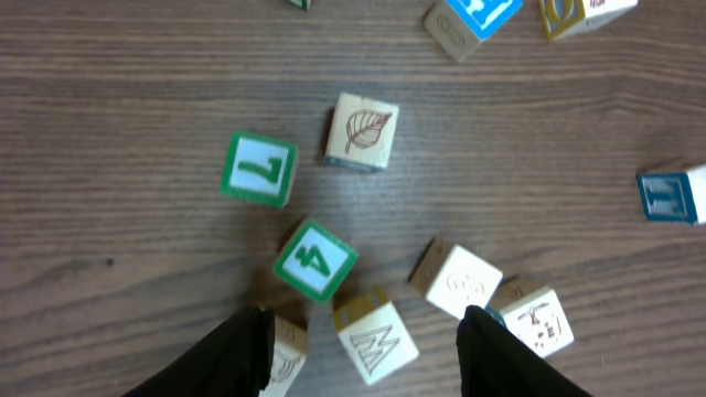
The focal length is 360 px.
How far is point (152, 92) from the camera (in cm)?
18.5
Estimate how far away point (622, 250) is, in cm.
21.6
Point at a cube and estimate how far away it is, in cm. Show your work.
Pixel: (373, 335)
Edge pixels: (346, 351), (401, 320)
Apparent size = √((401 - 346)² + (351 - 320)²) = 63 px
Actual size ≈ 3.0 cm
Depth = focal length × actual size / apparent size = 360 × 3.0 / 63 = 17.1 cm
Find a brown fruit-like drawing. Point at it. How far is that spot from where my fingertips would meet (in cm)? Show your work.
Where the fingertips would meet: pixel (350, 326), depth ≈ 9.5 cm
Brown fruit-like drawing: pixel (366, 121), depth ≈ 16.6 cm
Forward = object depth - fingertip depth = 16.6 - 9.5 = 7.1 cm
Right of the fingertips ≈ 0.7 cm
Down from the fingertips ≈ -7.0 cm
Distance = √(forward² + right² + down²) = √(7.1² + 0.7² + (-7.0)²) = 10.0 cm
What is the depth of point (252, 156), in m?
0.160
